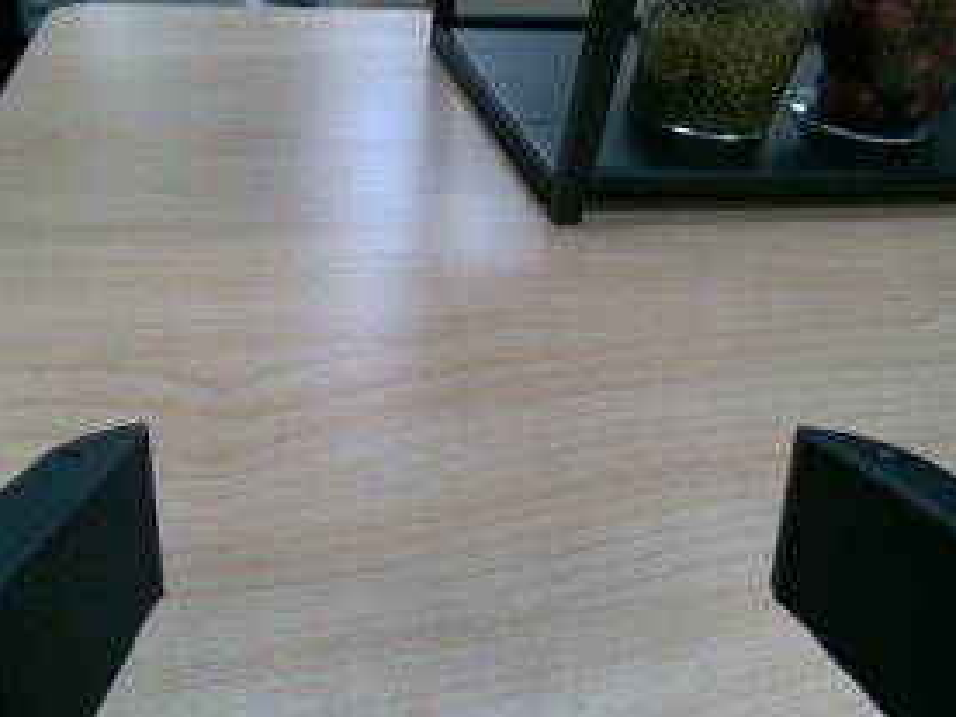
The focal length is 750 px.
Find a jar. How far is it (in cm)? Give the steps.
Position in the image: (718, 43)
Edges: (635, 69), (791, 69)
Span in the image = 791 - 635 = 156 px
Real span ~ 5.9 cm
Distance from the camera = focal length * real span / span in the image = 750 * 5.9 / 156 = 28.4 cm
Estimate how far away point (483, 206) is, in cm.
26.9
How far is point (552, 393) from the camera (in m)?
0.194
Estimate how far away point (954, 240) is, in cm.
27.5
